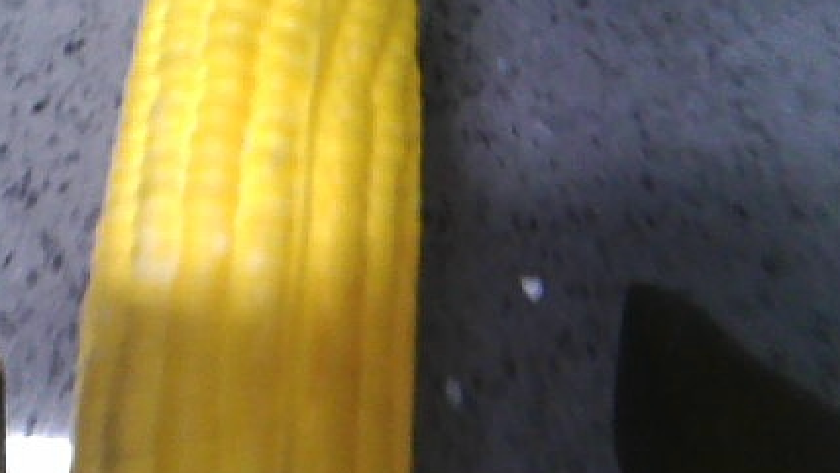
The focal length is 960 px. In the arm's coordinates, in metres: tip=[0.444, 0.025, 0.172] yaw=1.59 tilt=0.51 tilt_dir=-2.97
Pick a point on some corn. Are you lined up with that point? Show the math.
Corn: pixel (246, 426)
Going straight down, the gripper lands at: (330, 384)
Offset right in the image ≈ -0.011 m
Offset up in the image ≈ -0.005 m
Image right, in the arm's axes = (cos(yaw), sin(yaw)) = (cos(1.59), sin(1.59)) = (-0.019, 1.000)
Image up, in the arm's axes = (-sin(yaw), cos(yaw)) = (-1.000, -0.019)
Move = offset right × image right + offset up × image up = -0.011 × (-0.019, 1.000) + (-0.005) × (-1.000, -0.019) = (0.005, -0.011) m
Target = tip + move = (0.444, 0.025) + (0.005, -0.011) = (0.449, 0.014) m
Length of the move = √(0.005² + (-0.011)²) = 0.012 m
Lined up (within 0.02 m)? 0.012 < 0.02, so yes
